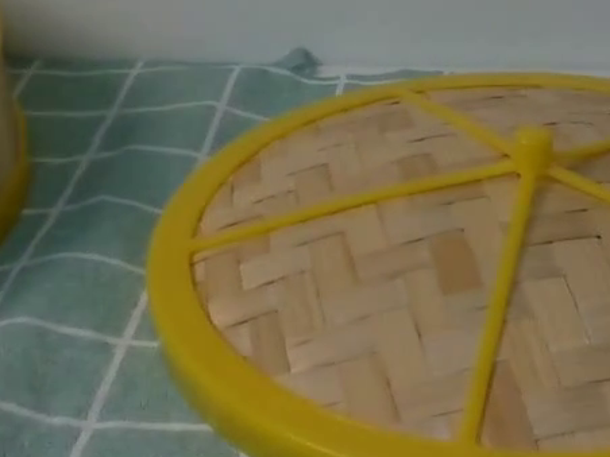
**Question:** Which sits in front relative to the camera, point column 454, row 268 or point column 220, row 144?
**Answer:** Point column 454, row 268.

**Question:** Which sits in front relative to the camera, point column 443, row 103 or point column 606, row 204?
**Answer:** Point column 606, row 204.

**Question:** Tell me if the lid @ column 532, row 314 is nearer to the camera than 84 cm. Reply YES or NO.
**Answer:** YES.

